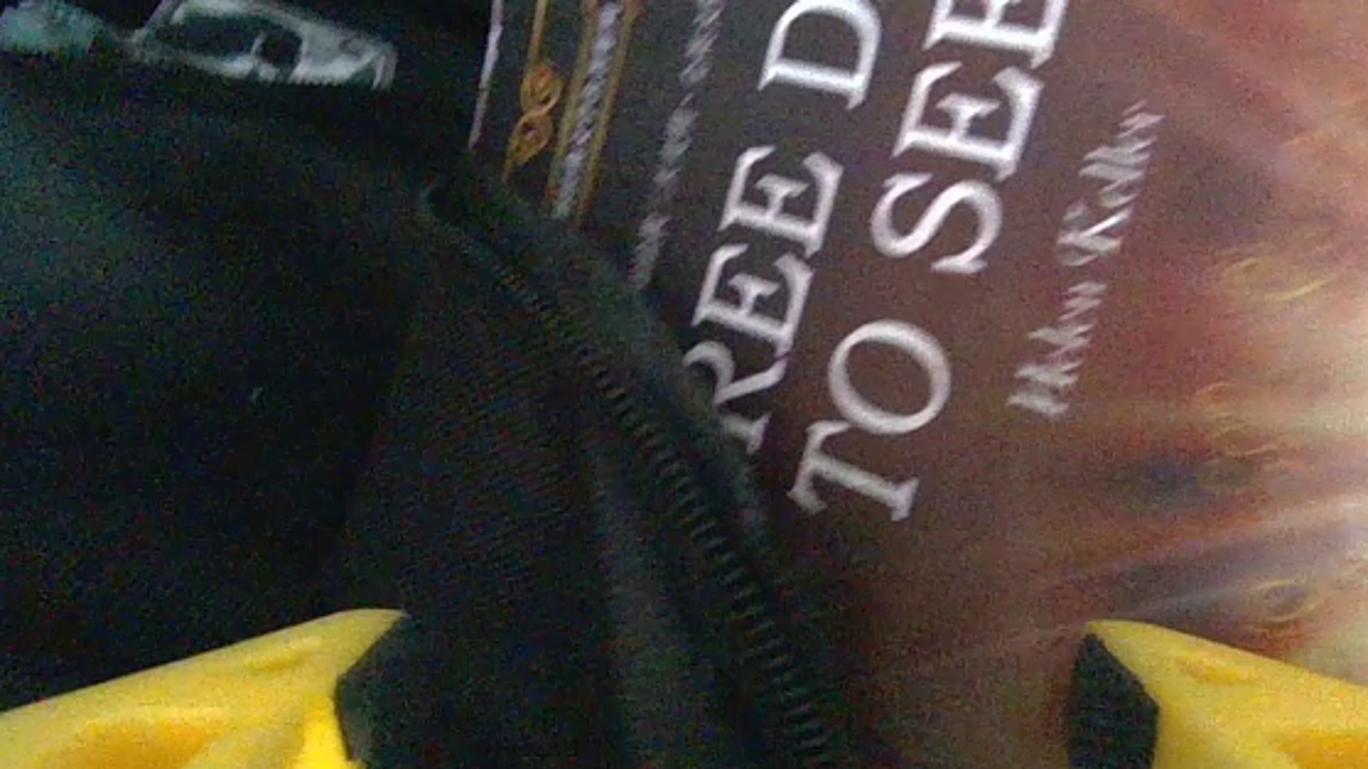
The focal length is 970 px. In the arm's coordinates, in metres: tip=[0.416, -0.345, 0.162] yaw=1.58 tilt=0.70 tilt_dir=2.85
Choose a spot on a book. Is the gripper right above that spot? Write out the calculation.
Book: at (1035, 89)
Going straight down, the gripper lands at: (731, 656)
Error right in the image ≈ 0.026 m
Error up in the image ≈ 0.056 m
Image right, in the arm's axes = (cos(yaw), sin(yaw)) = (cos(1.58), sin(1.58)) = (-0.009, 1.000)
Image up, in the arm's axes = (-sin(yaw), cos(yaw)) = (-1.000, -0.009)
Move = error right × image right + error up × image up = 0.026 × (-0.009, 1.000) + 0.056 × (-1.000, -0.009) = (-0.056, 0.025) m
New position = tip + move = (0.416, -0.345) + (-0.056, 0.025) = (0.360, -0.320) m
Distance to move = √((-0.056)² + 0.025²) = 0.061 m
Lined up (within 0.02 m)? 0.061 ≥ 0.02, so no
